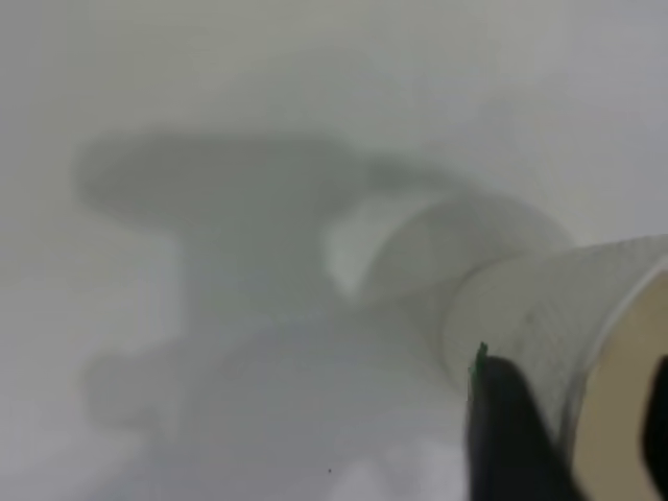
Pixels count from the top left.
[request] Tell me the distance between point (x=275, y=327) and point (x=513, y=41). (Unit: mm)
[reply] 140 mm
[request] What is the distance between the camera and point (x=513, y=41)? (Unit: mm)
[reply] 244 mm
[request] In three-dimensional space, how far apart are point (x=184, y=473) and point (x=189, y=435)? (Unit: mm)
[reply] 14 mm
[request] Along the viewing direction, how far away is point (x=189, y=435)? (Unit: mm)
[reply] 234 mm
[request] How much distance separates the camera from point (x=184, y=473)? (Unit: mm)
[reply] 235 mm
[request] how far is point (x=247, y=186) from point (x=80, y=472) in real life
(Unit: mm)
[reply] 118 mm
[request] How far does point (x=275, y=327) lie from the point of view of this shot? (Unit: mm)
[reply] 236 mm
